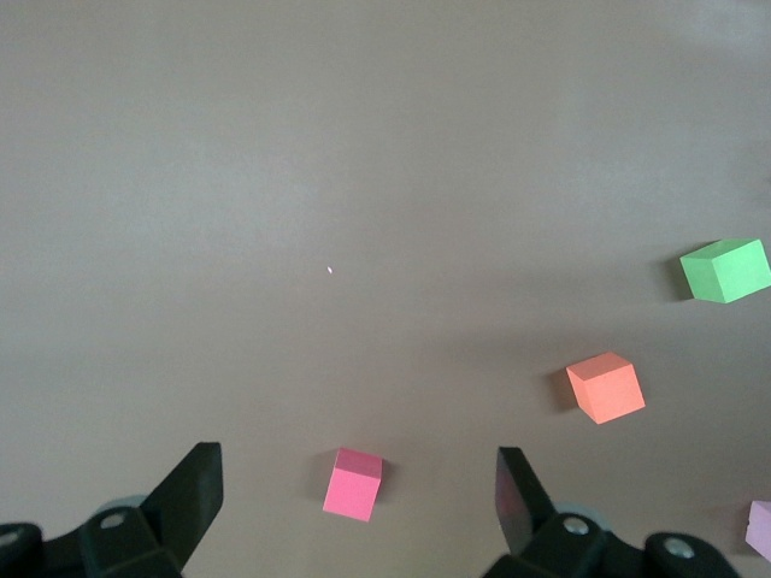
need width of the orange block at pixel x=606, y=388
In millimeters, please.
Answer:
Looks like 72 mm.
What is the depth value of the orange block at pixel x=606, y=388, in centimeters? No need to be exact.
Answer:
56 cm from the camera.
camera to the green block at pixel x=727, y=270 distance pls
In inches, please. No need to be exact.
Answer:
That's 22 in.
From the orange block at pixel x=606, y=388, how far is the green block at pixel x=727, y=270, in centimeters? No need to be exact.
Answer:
Best guess: 20 cm.
